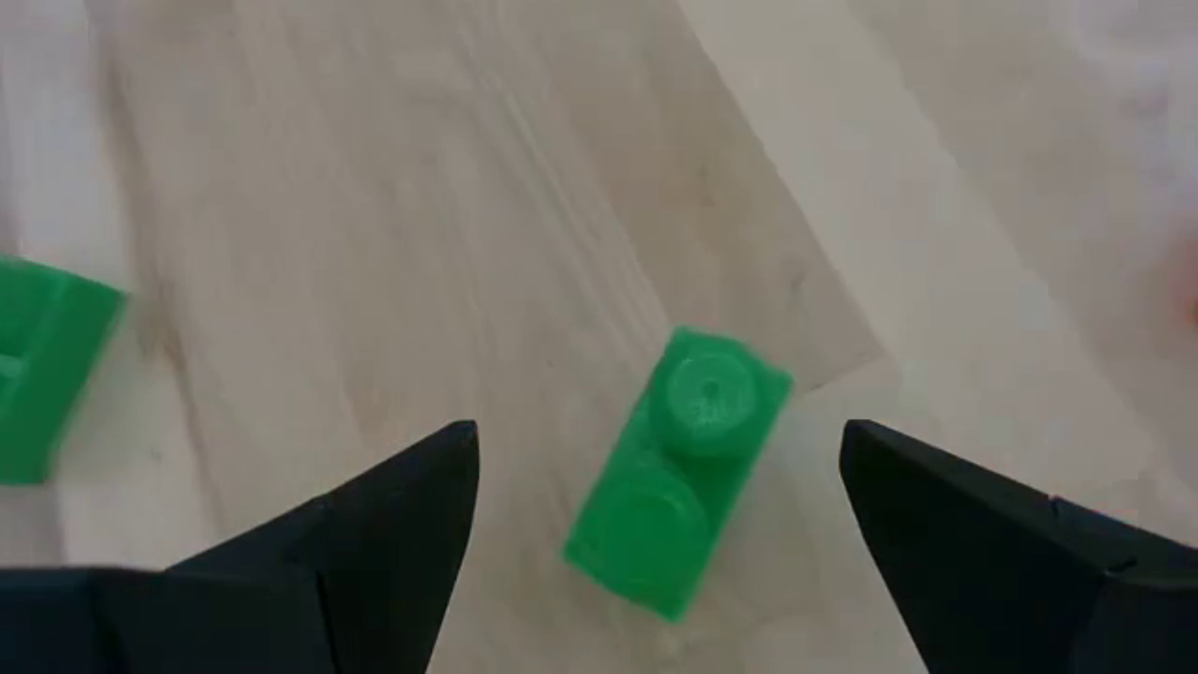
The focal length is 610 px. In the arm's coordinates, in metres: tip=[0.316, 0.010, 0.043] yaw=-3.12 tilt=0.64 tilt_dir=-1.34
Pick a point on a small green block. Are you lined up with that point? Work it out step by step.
Small green block: pixel (678, 467)
Going straight down, the gripper lands at: (666, 452)
Gap right in the image ≈ 0.003 m
Gap up in the image ≈ -0.002 m
Image right, in the arm's axes = (cos(yaw), sin(yaw)) = (cos(-3.12), sin(-3.12)) = (-1.000, -0.022)
Image up, in the arm's axes = (-sin(yaw), cos(yaw)) = (0.022, -1.000)
Move = gap right × image right + gap up × image up = 0.003 × (-1.000, -0.022) + (-0.002) × (0.022, -1.000) = (-0.003, 0.002) m
New position = tip + move = (0.316, 0.010) + (-0.003, 0.002) = (0.313, 0.012) m
Distance to move = √((-0.003)² + 0.002²) = 0.004 m
Lined up (within 0.02 m)? 0.004 < 0.02, so yes
